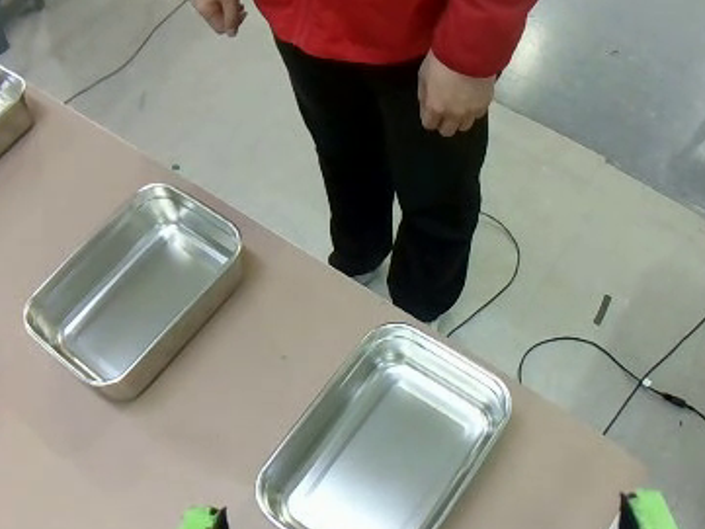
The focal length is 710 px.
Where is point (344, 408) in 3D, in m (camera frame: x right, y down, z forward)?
(-0.007, 0.115, 0.557)

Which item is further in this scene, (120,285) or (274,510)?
(120,285)

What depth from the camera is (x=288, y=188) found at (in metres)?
1.848

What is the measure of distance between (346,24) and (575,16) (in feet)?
5.602

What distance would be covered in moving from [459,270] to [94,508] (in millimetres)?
993

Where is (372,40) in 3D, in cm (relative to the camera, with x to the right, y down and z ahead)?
(2.1, -26.2, 79.5)

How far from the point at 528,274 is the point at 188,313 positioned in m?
1.228

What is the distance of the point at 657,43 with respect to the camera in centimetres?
213.1

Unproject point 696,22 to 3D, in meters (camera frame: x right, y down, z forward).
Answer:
(1.198, -0.881, 2.197)

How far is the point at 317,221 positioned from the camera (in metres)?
1.781

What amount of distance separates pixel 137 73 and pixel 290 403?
72.51 inches

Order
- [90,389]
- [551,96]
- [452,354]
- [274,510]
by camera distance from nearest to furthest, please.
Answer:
1. [274,510]
2. [452,354]
3. [90,389]
4. [551,96]

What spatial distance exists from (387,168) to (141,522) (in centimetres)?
93.9

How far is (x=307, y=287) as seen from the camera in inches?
24.85

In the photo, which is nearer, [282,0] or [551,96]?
[282,0]

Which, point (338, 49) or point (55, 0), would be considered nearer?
point (338, 49)

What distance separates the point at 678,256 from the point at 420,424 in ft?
4.493

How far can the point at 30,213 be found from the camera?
2.288 ft

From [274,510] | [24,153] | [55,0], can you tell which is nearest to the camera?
[274,510]

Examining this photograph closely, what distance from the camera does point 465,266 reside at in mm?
1409

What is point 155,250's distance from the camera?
0.659 m

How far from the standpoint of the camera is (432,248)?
4.253ft

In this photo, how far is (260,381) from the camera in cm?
58.5
